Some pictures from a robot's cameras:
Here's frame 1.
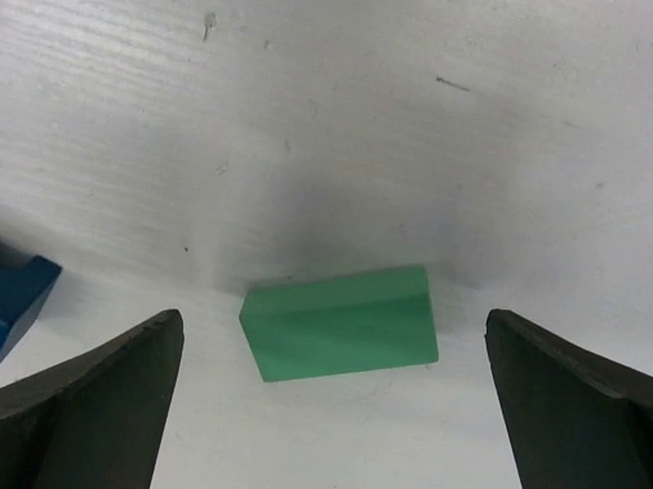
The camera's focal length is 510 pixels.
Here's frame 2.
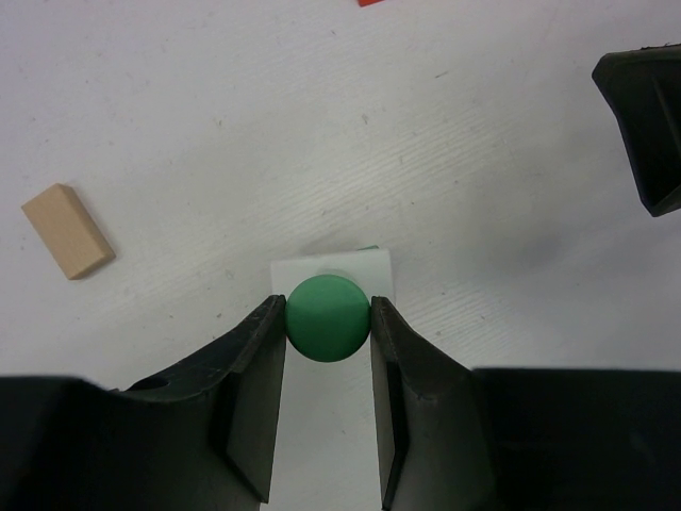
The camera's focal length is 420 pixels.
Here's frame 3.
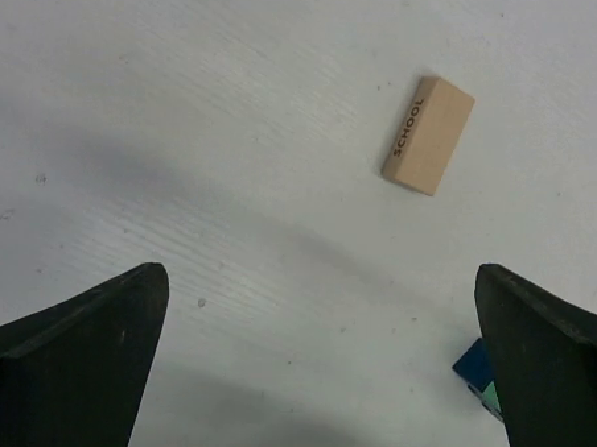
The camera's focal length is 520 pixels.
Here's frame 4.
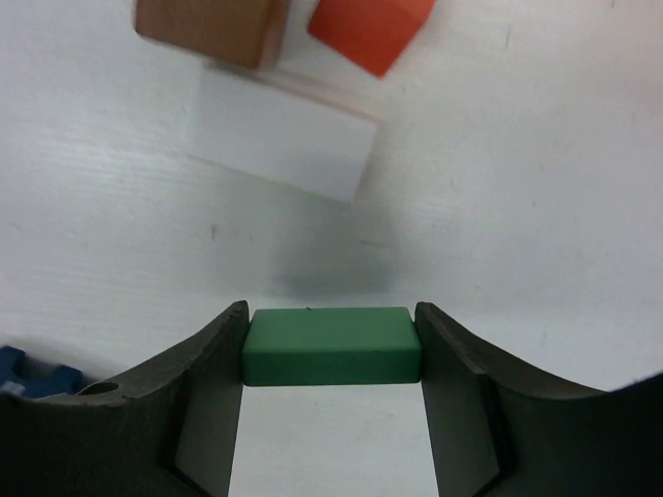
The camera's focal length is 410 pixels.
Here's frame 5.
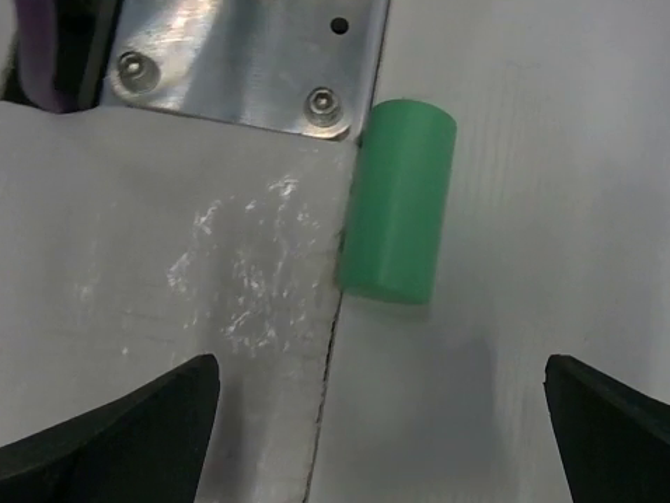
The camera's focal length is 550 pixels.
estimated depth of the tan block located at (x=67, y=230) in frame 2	0.272 m
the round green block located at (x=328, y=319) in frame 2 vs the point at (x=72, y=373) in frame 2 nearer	the round green block located at (x=328, y=319) in frame 2
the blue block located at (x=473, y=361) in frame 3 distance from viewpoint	0.337 m
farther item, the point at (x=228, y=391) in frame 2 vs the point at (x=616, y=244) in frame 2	the point at (x=616, y=244) in frame 2
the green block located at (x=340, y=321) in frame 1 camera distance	0.153 m
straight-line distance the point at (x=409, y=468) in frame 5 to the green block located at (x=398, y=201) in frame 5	0.089 m
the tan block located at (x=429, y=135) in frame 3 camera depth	0.270 m
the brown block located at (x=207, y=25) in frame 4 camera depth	0.090 m
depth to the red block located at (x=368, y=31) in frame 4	0.124 m
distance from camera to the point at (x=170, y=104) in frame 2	0.290 m
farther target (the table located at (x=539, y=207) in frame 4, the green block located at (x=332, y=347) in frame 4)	the table
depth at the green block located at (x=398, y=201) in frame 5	0.171 m
